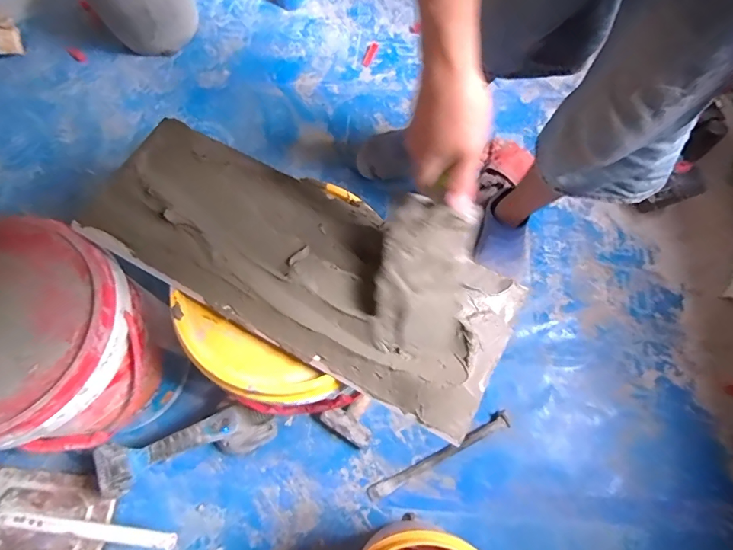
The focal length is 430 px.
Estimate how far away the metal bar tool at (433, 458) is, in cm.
81.6
